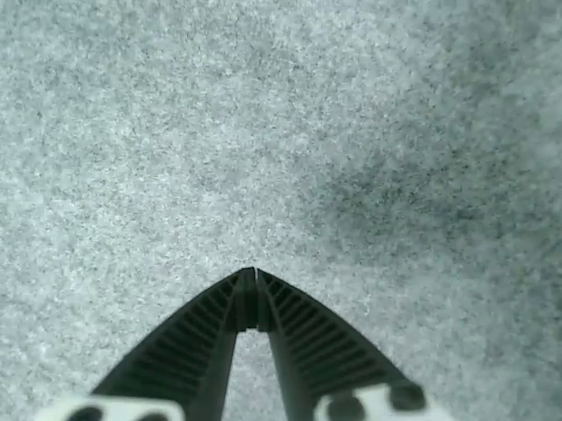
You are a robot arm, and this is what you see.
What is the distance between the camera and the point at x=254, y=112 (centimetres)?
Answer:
Approximately 17.2 cm
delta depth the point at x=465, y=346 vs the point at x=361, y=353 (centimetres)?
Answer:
Approximately 8.9 cm
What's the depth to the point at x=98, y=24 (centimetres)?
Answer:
Approximately 17.1 cm
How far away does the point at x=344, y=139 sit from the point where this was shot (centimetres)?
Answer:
Approximately 17.0 cm
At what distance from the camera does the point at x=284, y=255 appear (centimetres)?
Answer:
Approximately 18.0 cm
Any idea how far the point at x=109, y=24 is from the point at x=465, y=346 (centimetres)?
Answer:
Approximately 21.2 cm
